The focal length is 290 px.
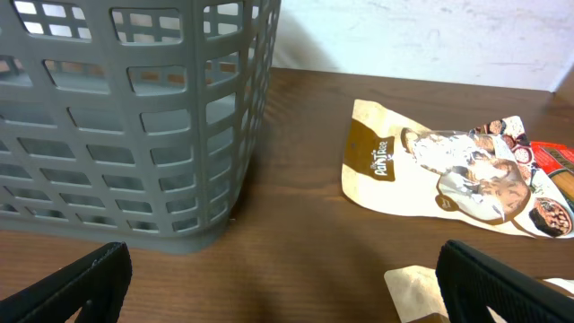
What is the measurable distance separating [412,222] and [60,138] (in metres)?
0.294

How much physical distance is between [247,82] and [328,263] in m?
0.165

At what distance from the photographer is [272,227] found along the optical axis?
27.4 cm

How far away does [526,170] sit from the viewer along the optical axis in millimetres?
320

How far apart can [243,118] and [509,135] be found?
13.43 inches

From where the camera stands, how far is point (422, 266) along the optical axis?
251 millimetres

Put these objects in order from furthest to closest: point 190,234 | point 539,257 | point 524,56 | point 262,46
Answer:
1. point 524,56
2. point 539,257
3. point 190,234
4. point 262,46

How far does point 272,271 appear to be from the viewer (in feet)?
0.786

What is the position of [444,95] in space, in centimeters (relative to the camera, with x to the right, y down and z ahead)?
(29.8, -12.1, 53.9)

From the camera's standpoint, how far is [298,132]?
404 mm

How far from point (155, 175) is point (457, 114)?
19.38 inches

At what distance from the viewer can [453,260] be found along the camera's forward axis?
8.5 cm

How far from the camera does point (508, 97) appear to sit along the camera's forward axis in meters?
0.557

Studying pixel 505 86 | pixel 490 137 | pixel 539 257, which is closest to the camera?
pixel 539 257

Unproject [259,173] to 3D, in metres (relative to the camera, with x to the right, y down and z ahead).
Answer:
(-0.028, 0.015, 0.332)

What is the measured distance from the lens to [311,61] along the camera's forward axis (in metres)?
0.575

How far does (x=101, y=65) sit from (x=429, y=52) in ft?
1.922

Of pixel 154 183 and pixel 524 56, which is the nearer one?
pixel 154 183

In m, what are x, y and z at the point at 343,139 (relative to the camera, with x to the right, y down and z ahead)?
(0.081, -0.028, 0.399)

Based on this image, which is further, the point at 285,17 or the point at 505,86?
the point at 505,86

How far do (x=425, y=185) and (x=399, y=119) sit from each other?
0.320 feet

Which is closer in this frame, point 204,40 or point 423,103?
point 204,40

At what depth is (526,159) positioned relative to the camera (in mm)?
328
